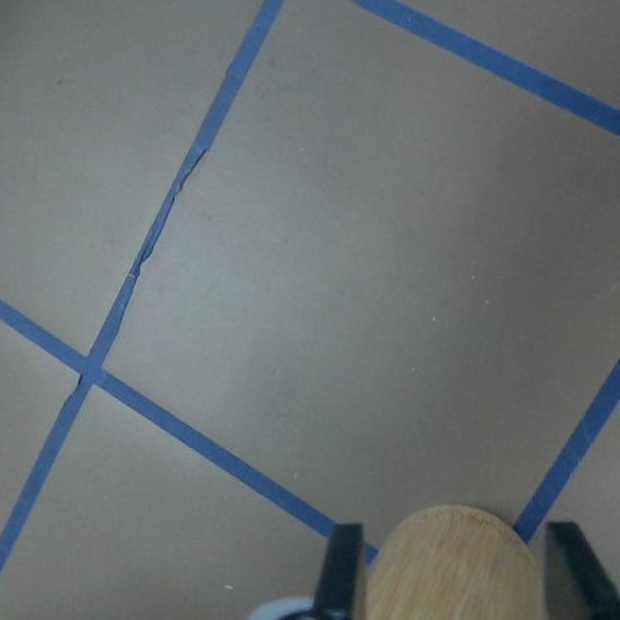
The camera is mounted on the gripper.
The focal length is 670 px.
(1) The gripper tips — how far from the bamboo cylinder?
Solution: 93 mm
